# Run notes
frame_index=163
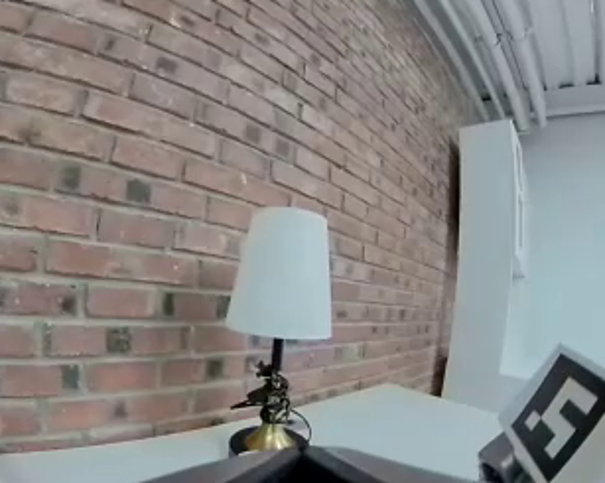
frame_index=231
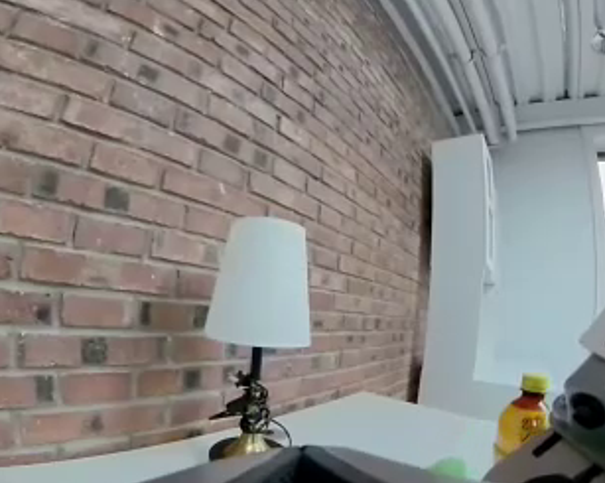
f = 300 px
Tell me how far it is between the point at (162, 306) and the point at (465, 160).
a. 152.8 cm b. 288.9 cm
a. 152.8 cm
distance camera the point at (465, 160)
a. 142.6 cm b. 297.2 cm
a. 142.6 cm
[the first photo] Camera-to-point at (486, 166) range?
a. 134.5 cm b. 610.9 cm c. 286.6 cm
a. 134.5 cm
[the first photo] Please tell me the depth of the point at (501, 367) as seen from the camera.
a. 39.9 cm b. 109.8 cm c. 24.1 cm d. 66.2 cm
b. 109.8 cm
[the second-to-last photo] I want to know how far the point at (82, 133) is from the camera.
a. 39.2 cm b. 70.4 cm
a. 39.2 cm
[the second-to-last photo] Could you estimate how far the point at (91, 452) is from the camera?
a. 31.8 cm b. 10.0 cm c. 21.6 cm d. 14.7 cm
a. 31.8 cm
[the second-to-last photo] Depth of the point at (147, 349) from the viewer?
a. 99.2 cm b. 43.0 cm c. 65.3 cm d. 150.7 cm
b. 43.0 cm
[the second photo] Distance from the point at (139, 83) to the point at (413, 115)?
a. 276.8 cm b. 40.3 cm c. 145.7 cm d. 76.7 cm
c. 145.7 cm
